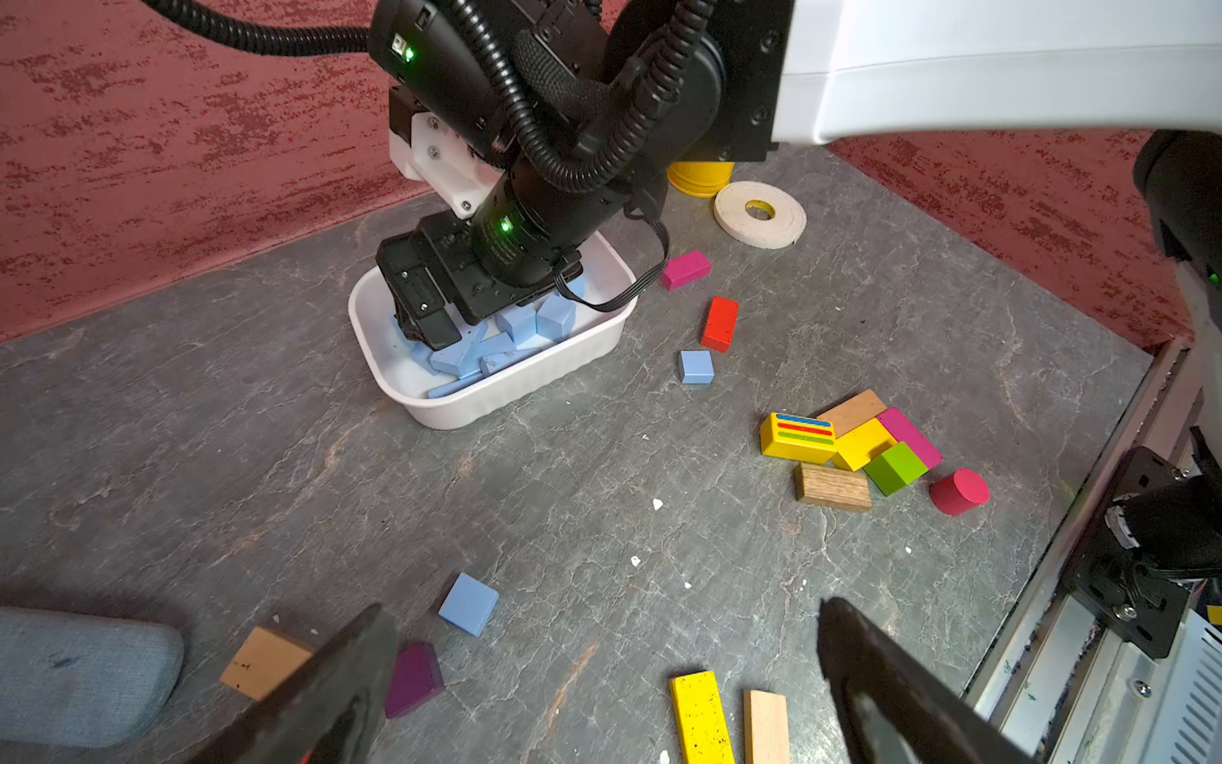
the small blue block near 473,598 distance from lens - 30.5cm
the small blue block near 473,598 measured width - 3.3cm
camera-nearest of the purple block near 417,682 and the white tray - the purple block
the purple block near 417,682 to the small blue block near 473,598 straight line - 5.5cm
